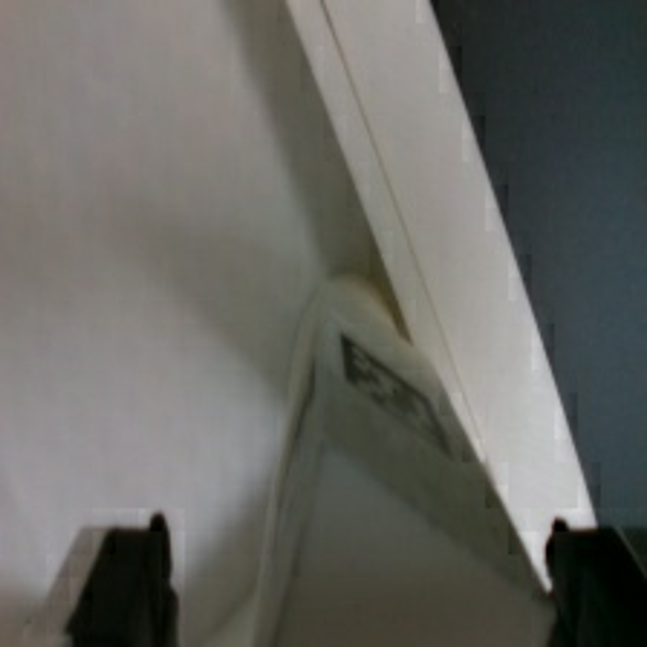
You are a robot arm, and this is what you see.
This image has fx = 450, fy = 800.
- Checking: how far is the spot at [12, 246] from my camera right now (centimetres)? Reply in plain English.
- It's roughly 13.7 centimeters from the lens.
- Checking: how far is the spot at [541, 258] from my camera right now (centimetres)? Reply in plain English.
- It's roughly 14.0 centimeters from the lens.
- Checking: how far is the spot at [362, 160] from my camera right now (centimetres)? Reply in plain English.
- It's roughly 10.9 centimeters from the lens.
